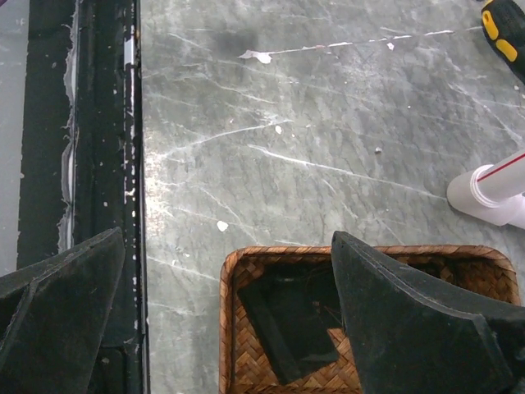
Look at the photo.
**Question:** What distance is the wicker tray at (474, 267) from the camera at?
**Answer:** I'd estimate 0.260 metres.

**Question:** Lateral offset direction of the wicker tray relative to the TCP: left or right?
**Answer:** From what I can see, right.

